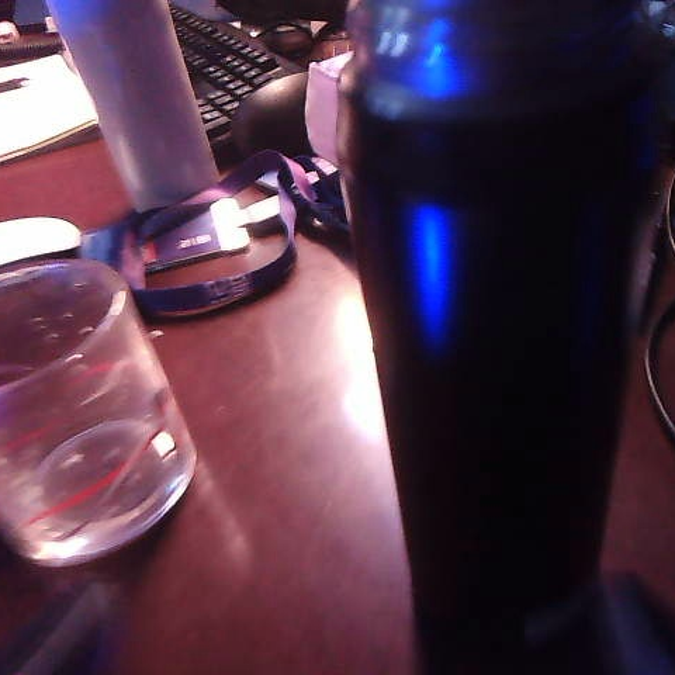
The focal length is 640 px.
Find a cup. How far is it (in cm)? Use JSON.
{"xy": [79, 446], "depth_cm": 22.5}
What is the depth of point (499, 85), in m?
0.100
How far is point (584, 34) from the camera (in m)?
0.099
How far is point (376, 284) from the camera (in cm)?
13.3
